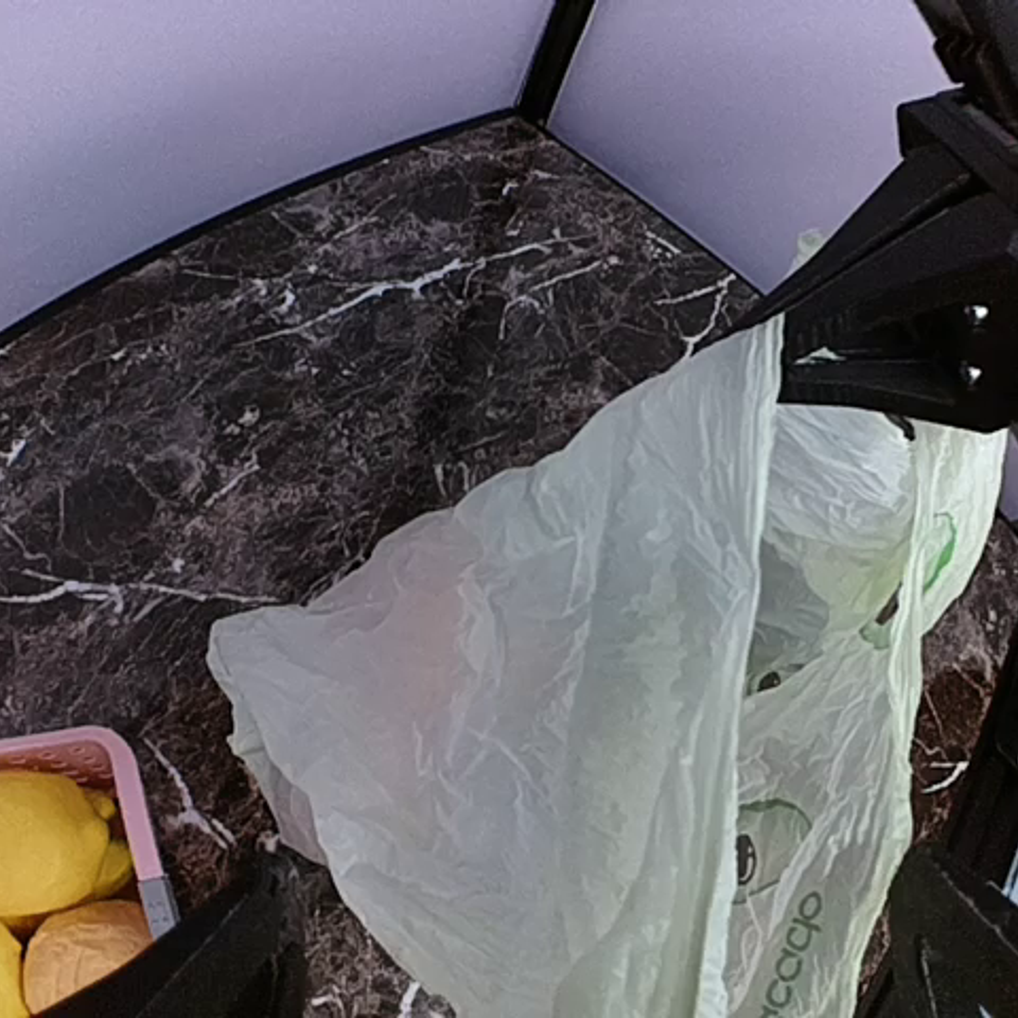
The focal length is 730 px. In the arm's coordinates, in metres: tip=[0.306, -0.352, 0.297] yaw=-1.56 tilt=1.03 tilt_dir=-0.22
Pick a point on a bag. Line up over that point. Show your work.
Bag: pixel (694, 694)
Spot straight below the gripper: (403, 913)
Error right in the picture ≈ 0.029 m
Error up in the picture ≈ 0.041 m
Picture right, in the arm's axes = (cos(yaw), sin(yaw)) = (cos(-1.56), sin(-1.56)) = (0.011, -1.000)
Picture up, in the arm's axes = (-sin(yaw), cos(yaw)) = (1.000, 0.011)
Move = error right × picture right + error up × picture up = 0.029 × (0.011, -1.000) + 0.041 × (1.000, 0.011) = (0.041, -0.029) m
Goal = tip + move = (0.306, -0.352) + (0.041, -0.029) = (0.347, -0.381) m
Length of the move = √(0.041² + (-0.029)²) = 0.050 m
Lined up before the move (within 0.02 m)? 0.050 ≥ 0.02, so no
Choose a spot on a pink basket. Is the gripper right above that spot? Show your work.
Pink basket: pixel (96, 758)
Spot straight below the gripper: (403, 913)
Error right in the picture ≈ -0.145 m
Error up in the picture ≈ 0.045 m
Picture right, in the arm's axes = (cos(yaw), sin(yaw)) = (cos(-1.56), sin(-1.56)) = (0.011, -1.000)
Picture up, in the arm's axes = (-sin(yaw), cos(yaw)) = (1.000, 0.011)
Move = error right × picture right + error up × picture up = -0.145 × (0.011, -1.000) + 0.045 × (1.000, 0.011) = (0.043, 0.145) m
Goal = tip + move = (0.306, -0.352) + (0.043, 0.145) = (0.349, -0.207) m
Length of the move = √(0.043² + 0.145²) = 0.151 m
Lined up (within 0.02 m)? 0.151 ≥ 0.02, so no
